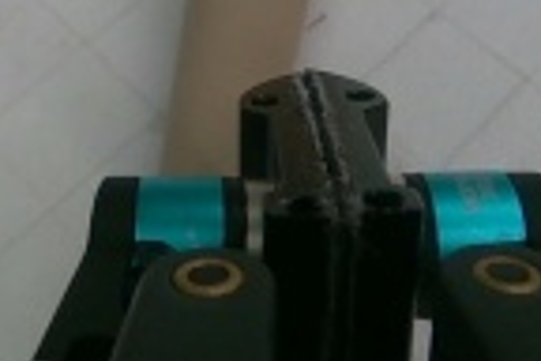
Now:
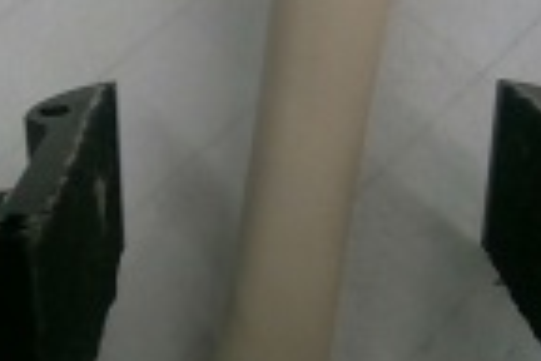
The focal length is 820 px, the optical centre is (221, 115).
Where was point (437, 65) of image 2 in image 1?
hidden
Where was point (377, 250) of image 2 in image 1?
out of view
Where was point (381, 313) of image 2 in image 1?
out of view
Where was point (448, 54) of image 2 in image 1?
hidden
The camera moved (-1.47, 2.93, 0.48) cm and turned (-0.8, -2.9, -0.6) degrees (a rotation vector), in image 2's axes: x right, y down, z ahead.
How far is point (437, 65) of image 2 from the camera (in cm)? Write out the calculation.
Same point in image 1: hidden, so can't triangulate
Estimated depth ≈ 11.9 cm
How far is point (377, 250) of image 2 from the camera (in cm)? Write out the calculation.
Same point in image 1: out of view, so can't triangulate
Estimated depth ≈ 10.9 cm
